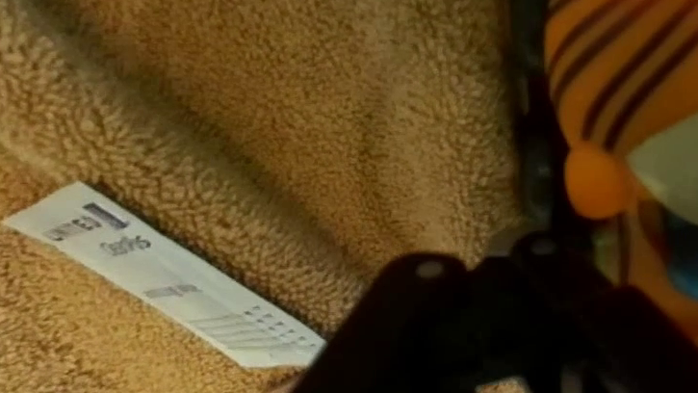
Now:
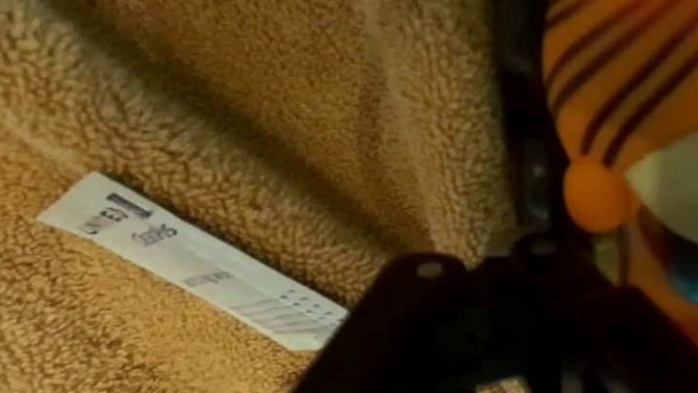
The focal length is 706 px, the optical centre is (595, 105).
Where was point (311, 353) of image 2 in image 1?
[265, 369]
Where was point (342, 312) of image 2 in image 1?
[305, 330]
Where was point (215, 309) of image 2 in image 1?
[171, 321]
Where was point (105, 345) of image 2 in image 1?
[54, 349]
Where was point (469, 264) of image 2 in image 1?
on the gripper
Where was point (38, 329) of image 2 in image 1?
out of view
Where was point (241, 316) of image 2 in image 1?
[198, 330]
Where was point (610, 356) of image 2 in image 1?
on the gripper
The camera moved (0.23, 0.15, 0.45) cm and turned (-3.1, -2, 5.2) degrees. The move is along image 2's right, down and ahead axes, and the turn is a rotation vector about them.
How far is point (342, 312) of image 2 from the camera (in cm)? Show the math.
Match in image 1: (305, 330)
Lens distortion: small
Corrected for the turn = (305, 330) rotated by (3.1, 2, -5.2) degrees = (357, 309)
Disparity in x = 357 - 342 = 15 px
Pixels from centre = 357 - 595 = -238 px
Depth = (focal length * move right - pixels from centre * move ahead) / disparity = (706 * 0.23 - (-238) * 0.45) / 15 = (162.38 - (-107.1)) / 15 = 269.48 / 15 = 18.0 cm
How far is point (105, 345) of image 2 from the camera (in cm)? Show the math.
Match in image 1: (54, 349)
Lens distortion: small
Corrected for the turn = (54, 349) rotated by (3.1, 2, -5.2) degrees = (123, 346)
Disparity in x = 123 - 105 = 18 px
Pixels from centre = 123 - 595 = -472 px
Depth = (focal length * move right - pixels from centre * move ahead) / disparity = (706 * 0.23 - (-472) * 0.45) / 18 = (162.38 - (-212.4)) / 18 = 374.78 / 18 = 20.8 cm
